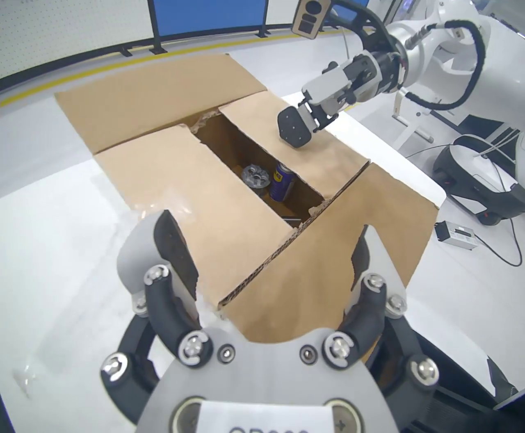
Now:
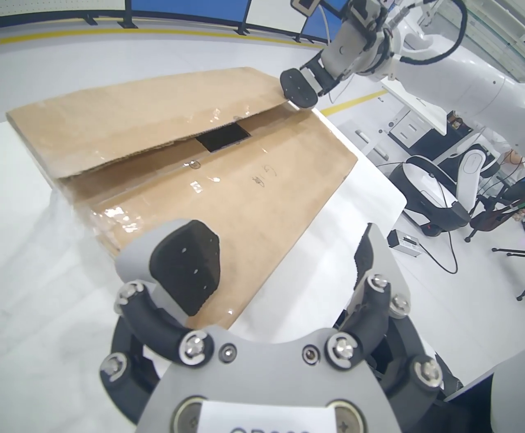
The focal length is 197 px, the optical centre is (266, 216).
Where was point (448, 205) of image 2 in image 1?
[507, 188]
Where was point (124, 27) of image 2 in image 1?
[155, 53]
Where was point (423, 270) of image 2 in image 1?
[480, 264]
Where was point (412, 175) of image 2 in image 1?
[462, 158]
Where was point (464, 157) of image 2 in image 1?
[519, 133]
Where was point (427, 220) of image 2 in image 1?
[483, 208]
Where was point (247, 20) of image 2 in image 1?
[267, 22]
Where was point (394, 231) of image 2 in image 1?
[443, 223]
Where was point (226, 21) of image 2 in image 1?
[247, 27]
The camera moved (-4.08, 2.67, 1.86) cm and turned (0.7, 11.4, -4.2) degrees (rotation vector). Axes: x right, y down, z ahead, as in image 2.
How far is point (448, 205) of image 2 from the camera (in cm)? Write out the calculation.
Same point in image 1: (507, 188)
Lens distortion: too large to triangulate
Estimated depth ≈ 143.8 cm
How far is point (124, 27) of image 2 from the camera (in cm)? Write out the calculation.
Same point in image 1: (155, 53)
Lens distortion: too large to triangulate
Estimated depth ≈ 153.8 cm
